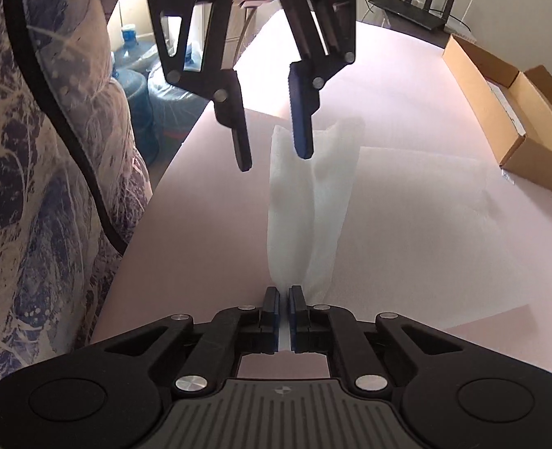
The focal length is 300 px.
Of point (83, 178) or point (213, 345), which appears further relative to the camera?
point (83, 178)

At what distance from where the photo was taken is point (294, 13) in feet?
0.473

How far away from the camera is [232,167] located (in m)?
0.216

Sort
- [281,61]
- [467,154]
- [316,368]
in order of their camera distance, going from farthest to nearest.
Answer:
[281,61], [467,154], [316,368]

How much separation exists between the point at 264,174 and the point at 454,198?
16.1cm

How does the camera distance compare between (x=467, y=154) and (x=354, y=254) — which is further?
(x=467, y=154)

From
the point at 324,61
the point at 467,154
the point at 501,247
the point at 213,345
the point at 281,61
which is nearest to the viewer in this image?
the point at 213,345

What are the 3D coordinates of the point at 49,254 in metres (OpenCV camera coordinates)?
(-0.127, 0.017, 0.137)

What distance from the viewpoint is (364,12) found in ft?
3.807

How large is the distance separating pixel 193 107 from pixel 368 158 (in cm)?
79.9

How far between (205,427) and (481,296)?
21.3cm

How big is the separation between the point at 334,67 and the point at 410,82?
0.711 ft

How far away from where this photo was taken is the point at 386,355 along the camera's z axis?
0.077m

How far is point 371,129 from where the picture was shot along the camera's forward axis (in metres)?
0.259

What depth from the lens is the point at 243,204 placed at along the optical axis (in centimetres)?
19.9

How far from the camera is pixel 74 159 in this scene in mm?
148

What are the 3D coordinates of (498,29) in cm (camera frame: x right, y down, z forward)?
(111.6, -97.8, 98.5)

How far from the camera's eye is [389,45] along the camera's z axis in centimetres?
38.9

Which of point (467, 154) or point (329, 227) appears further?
point (467, 154)

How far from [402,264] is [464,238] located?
0.068 m

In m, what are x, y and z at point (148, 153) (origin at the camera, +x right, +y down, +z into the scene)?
(-0.455, -0.253, 1.003)

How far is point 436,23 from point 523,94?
78.4 cm

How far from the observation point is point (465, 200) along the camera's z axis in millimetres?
229
